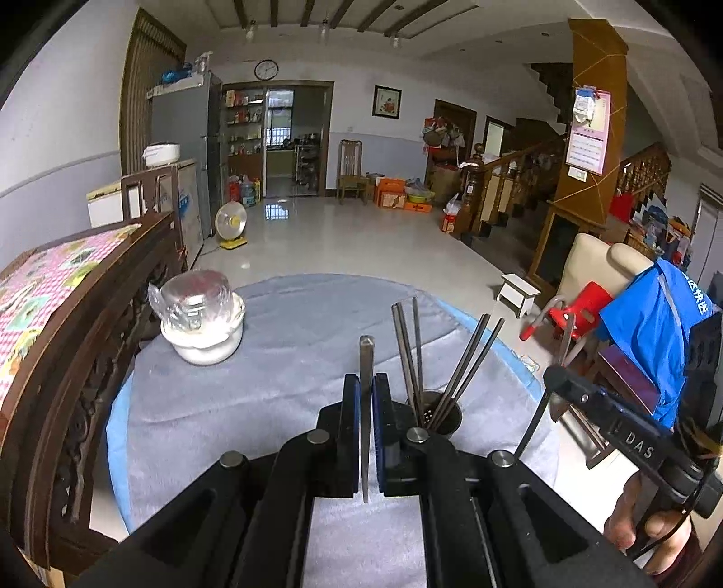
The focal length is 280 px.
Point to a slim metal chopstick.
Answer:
[365,376]

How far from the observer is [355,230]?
3.100 meters

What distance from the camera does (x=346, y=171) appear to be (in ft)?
13.719

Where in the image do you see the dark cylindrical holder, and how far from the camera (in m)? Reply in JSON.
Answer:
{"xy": [441, 414], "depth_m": 0.365}

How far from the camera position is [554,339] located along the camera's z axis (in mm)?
1661

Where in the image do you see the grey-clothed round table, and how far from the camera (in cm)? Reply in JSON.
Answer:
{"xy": [289, 362], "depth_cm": 52.9}

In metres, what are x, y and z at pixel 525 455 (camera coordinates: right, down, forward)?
(0.285, 0.250, 0.371)

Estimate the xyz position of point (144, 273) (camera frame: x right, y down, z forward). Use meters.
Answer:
(-0.578, -0.100, 0.571)

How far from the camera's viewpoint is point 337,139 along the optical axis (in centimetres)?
390.6

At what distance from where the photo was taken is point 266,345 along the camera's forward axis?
0.562 metres

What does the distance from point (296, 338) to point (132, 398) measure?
384mm

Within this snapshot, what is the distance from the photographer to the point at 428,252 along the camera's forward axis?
2765 millimetres

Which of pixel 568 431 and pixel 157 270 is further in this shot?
pixel 568 431

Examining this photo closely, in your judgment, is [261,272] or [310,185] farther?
[310,185]

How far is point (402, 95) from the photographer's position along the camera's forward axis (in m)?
3.648

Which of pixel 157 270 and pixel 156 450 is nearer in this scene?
pixel 156 450

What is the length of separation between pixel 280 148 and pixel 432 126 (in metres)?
2.769

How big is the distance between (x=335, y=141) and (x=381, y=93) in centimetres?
120.0

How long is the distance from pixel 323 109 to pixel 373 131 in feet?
3.042

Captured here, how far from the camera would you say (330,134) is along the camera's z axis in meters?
3.835
